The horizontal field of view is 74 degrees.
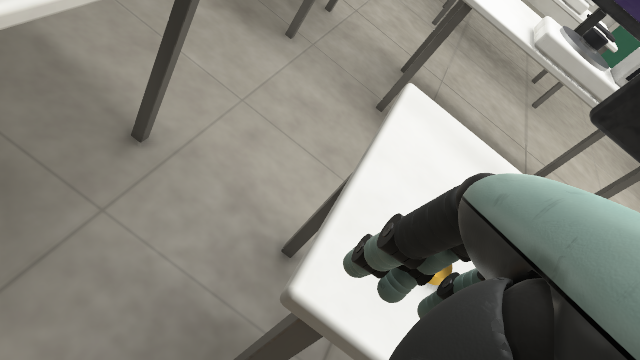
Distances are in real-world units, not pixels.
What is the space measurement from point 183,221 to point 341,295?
36.31 inches

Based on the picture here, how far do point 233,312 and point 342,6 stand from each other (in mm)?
2374

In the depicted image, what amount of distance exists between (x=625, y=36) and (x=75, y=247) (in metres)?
7.260

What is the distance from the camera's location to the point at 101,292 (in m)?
1.108

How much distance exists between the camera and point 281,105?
1.960 metres

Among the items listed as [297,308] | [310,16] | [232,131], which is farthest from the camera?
[310,16]

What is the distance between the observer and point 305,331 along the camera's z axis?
599 millimetres

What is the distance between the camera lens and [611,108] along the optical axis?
77.4 cm

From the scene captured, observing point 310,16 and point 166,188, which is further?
point 310,16

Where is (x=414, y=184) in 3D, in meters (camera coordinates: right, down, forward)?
(0.174, 0.008, 0.787)

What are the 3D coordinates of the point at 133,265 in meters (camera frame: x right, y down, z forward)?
(-0.519, 0.238, 1.191)

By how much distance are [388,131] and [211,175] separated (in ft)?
2.787

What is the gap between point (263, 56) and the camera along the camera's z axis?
6.948 feet

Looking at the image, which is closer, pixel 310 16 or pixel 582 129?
pixel 310 16

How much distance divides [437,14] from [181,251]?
3548 millimetres

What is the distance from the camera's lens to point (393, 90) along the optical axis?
2.285 metres

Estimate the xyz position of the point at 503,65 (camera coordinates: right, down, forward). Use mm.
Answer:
(1758, -1097, 4099)

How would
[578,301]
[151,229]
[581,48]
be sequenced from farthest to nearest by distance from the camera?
[581,48] → [151,229] → [578,301]

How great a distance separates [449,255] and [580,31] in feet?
8.548

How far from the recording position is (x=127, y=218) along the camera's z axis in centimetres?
126.3

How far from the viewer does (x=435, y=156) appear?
0.887 metres

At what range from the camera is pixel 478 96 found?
10.788 feet

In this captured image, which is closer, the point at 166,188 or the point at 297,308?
the point at 297,308
